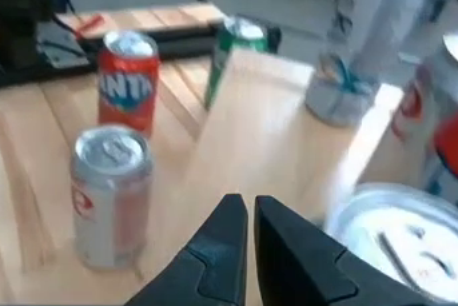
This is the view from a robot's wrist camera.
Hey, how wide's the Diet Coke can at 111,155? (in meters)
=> 0.058
